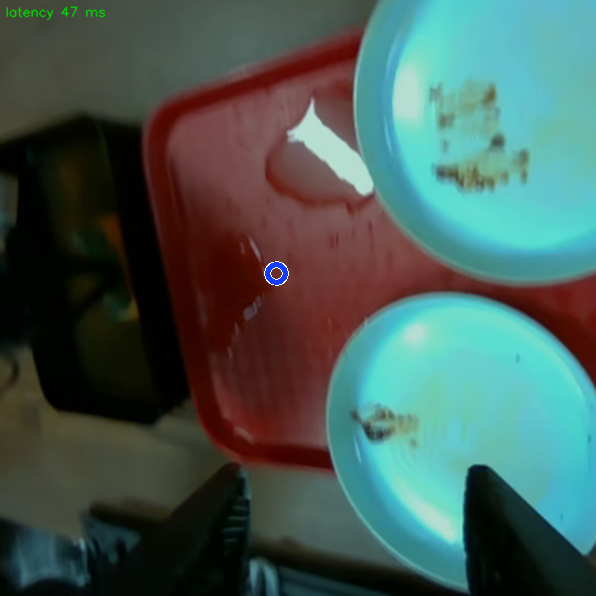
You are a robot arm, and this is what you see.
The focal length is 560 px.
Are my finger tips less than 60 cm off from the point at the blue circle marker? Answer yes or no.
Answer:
yes
